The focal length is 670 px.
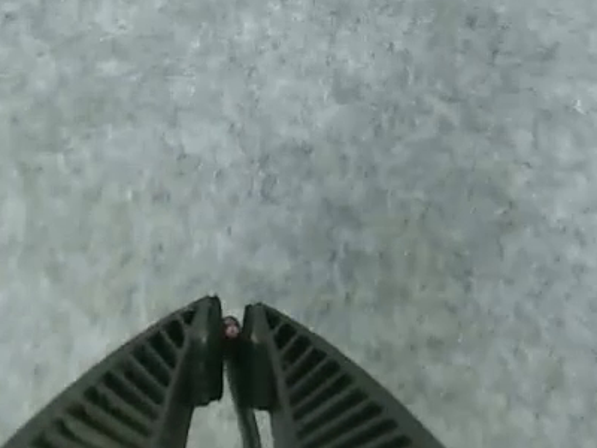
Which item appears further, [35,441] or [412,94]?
[412,94]

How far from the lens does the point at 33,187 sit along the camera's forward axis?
196 millimetres

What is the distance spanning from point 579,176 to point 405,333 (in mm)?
87

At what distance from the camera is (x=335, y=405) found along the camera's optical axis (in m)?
0.102

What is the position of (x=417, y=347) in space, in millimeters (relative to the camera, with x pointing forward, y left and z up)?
(219, -38, -40)

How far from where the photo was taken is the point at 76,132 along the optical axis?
201mm

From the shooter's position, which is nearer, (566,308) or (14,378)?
(14,378)

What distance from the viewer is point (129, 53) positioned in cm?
20.8

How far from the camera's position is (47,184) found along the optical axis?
0.197 m

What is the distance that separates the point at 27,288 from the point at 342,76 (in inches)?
4.69

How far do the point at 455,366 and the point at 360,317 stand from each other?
0.036 meters

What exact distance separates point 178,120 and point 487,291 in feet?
0.382

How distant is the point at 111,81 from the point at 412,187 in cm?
10.3

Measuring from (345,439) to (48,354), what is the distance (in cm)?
12.5

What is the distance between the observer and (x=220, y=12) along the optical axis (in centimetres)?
21.7

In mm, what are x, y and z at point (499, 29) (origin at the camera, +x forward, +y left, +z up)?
(242, -72, 70)

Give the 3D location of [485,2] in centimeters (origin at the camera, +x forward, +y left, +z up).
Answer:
(24.2, -6.7, 7.9)

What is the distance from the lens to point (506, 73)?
241mm

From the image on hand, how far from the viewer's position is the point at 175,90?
210 millimetres

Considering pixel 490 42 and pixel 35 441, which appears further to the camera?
pixel 490 42

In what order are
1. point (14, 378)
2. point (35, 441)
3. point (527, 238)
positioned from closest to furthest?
1. point (35, 441)
2. point (14, 378)
3. point (527, 238)

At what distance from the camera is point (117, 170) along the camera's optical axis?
7.98 inches

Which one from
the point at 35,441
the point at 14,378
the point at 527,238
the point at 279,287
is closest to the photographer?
the point at 35,441
